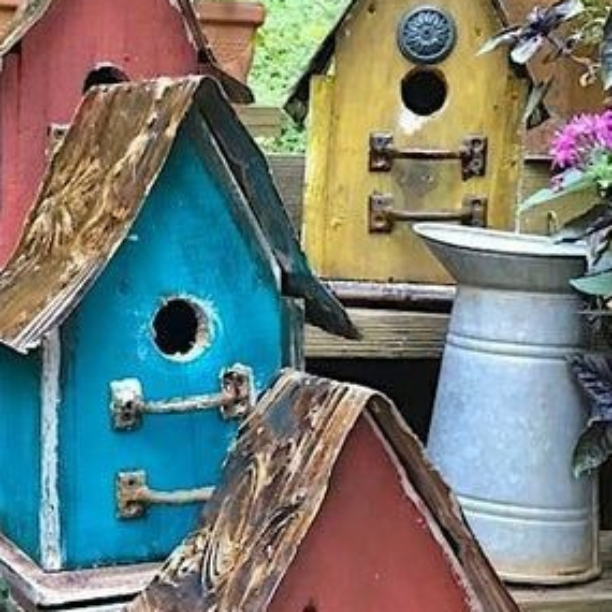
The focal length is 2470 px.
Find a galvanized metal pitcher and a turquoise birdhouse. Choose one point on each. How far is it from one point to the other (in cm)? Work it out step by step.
Galvanized metal pitcher: at (516, 404), depth ≈ 184.0 cm
Turquoise birdhouse: at (134, 340), depth ≈ 173.6 cm
Offset across the image ≈ 28.6 cm
Depth offset = 184.0 - 173.6 = 10.4 cm
Straight-line distance = √(offset across the image² + depth offset²) = √(28.6² + 10.4²) = 30.4 cm
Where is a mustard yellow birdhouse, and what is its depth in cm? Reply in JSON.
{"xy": [409, 110], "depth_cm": 205.2}
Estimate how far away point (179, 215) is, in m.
1.728
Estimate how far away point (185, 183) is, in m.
1.725
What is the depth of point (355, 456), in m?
1.536
